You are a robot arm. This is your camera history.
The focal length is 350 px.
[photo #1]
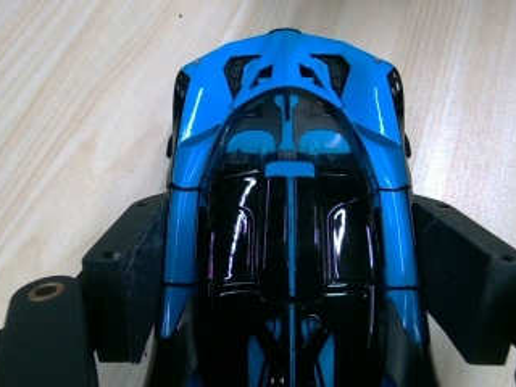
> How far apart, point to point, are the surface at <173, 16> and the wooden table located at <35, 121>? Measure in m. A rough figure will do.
0.07
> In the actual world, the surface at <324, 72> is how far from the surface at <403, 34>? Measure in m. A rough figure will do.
0.07
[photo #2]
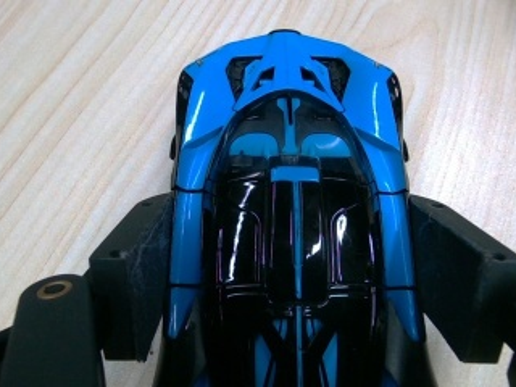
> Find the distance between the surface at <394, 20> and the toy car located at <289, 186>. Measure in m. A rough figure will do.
0.11
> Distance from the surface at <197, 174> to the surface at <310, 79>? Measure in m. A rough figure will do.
0.04
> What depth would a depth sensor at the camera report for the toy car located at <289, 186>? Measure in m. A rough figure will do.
0.08
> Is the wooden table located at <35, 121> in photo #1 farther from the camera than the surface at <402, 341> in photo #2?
Yes
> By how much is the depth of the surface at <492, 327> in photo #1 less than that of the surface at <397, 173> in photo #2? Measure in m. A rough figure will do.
0.02
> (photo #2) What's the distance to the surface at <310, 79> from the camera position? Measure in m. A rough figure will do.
0.10
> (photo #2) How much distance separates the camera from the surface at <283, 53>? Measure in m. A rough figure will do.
0.10
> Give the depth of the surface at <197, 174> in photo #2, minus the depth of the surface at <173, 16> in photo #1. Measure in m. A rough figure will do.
-0.06
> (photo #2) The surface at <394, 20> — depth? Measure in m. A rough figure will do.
0.14
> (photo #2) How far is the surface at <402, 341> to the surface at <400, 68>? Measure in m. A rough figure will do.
0.10
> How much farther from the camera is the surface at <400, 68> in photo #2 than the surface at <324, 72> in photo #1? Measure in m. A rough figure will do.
0.04
